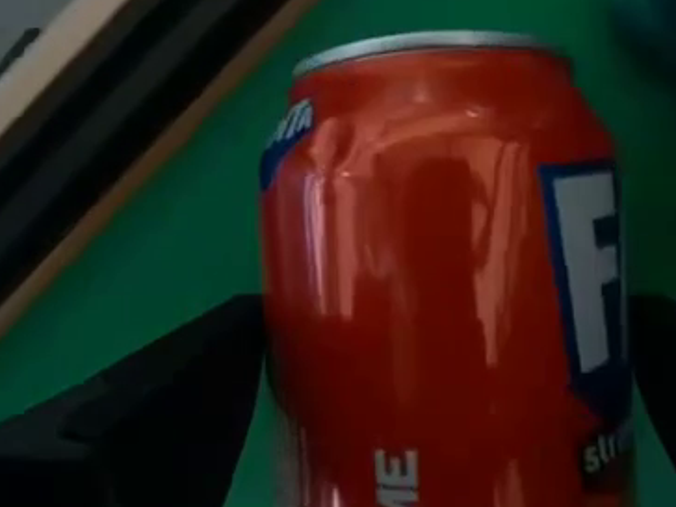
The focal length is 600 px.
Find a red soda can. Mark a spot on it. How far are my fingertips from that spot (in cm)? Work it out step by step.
Where the fingertips would meet: at (440, 324), depth ≈ 11.0 cm
Red soda can: at (437, 288), depth ≈ 7.4 cm
Ahead = object depth - fingertip depth = 7.4 - 11.0 = -3.6 cm
Right of the fingertips ≈ -0.4 cm
Down from the fingertips ≈ -1.1 cm
Straight-line distance = √(ahead² + right² + down²) = √((-3.6)² + (-0.4)² + (-1.1)²) = 3.8 cm
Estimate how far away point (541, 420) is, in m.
0.076
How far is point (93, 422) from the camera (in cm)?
6.3
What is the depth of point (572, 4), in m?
0.144
